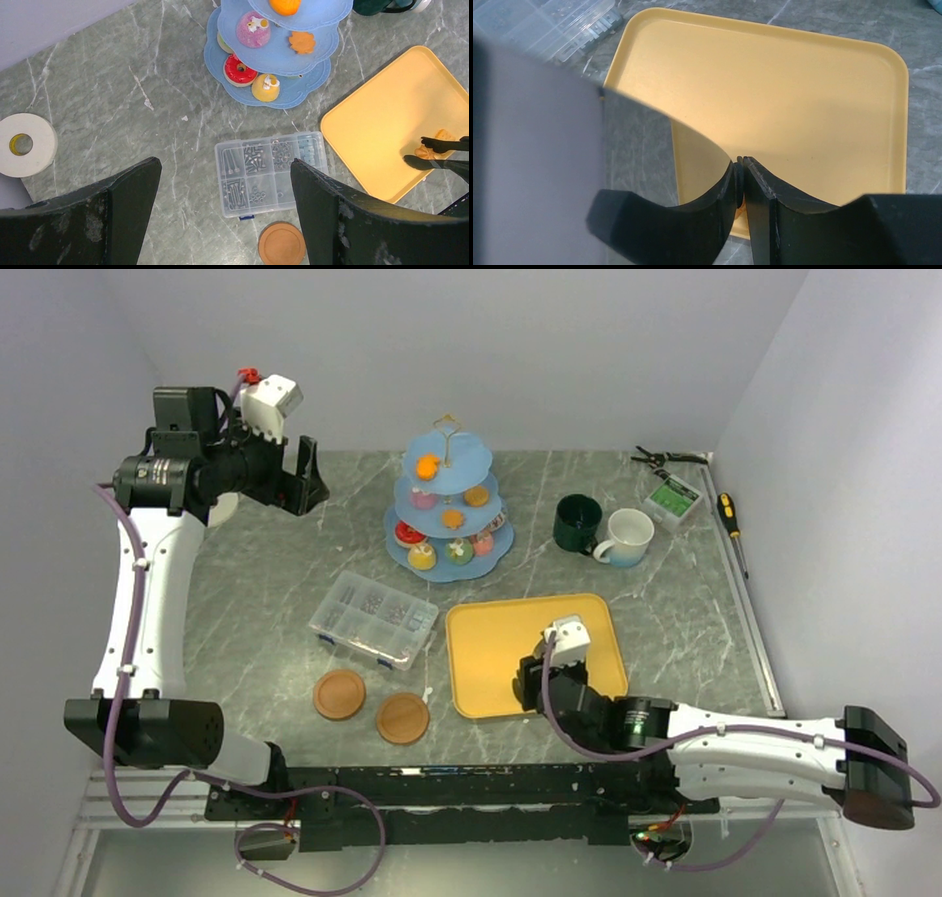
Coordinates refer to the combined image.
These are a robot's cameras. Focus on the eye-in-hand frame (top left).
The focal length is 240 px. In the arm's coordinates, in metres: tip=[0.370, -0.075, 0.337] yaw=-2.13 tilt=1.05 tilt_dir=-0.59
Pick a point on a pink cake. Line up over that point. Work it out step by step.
Pink cake: pixel (253, 28)
Spot straight below the gripper: (223, 169)
Offset right in the picture: about 0.041 m
Offset up in the picture: about 0.207 m
Picture right, in the arm's axes = (cos(yaw), sin(yaw)) = (cos(-2.13), sin(-2.13)) = (-0.531, -0.848)
Picture up, in the arm's axes = (-sin(yaw), cos(yaw)) = (0.848, -0.531)
Move = offset right * picture right + offset up * picture up = 0.041 * (-0.531, -0.848) + 0.207 * (0.848, -0.531) = (0.154, -0.145) m
New position = tip + move = (0.370, -0.075) + (0.154, -0.145) = (0.524, -0.220) m
Distance to move = sqrt(0.154^2 + (-0.145)^2) = 0.212 m
Lined up before moving (within 0.02 m)? 0.212 >= 0.02, so no
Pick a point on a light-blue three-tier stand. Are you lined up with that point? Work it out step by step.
Light-blue three-tier stand: pixel (217, 55)
Spot straight below the gripper: (223, 169)
Offset right in the picture: about -0.018 m
Offset up in the picture: about 0.230 m
Picture right, in the arm's axes = (cos(yaw), sin(yaw)) = (cos(-2.13), sin(-2.13)) = (-0.531, -0.848)
Picture up, in the arm's axes = (-sin(yaw), cos(yaw)) = (0.848, -0.531)
Move = offset right * picture right + offset up * picture up = -0.018 * (-0.531, -0.848) + 0.230 * (0.848, -0.531) = (0.205, -0.107) m
New position = tip + move = (0.370, -0.075) + (0.205, -0.107) = (0.575, -0.182) m
Distance to move = sqrt(0.205^2 + (-0.107)^2) = 0.231 m
Lined up (within 0.02 m)? 0.231 >= 0.02, so no
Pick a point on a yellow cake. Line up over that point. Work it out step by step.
Yellow cake: pixel (265, 87)
Spot straight below the gripper: (223, 169)
Offset right in the picture: about 0.076 m
Offset up in the picture: about 0.152 m
Picture right, in the arm's axes = (cos(yaw), sin(yaw)) = (cos(-2.13), sin(-2.13)) = (-0.531, -0.848)
Picture up, in the arm's axes = (-sin(yaw), cos(yaw)) = (0.848, -0.531)
Move = offset right * picture right + offset up * picture up = 0.076 * (-0.531, -0.848) + 0.152 * (0.848, -0.531) = (0.089, -0.145) m
New position = tip + move = (0.370, -0.075) + (0.089, -0.145) = (0.459, -0.220) m
Distance to move = sqrt(0.089^2 + (-0.145)^2) = 0.170 m
Lined up before moving (within 0.02 m)? 0.170 >= 0.02, so no
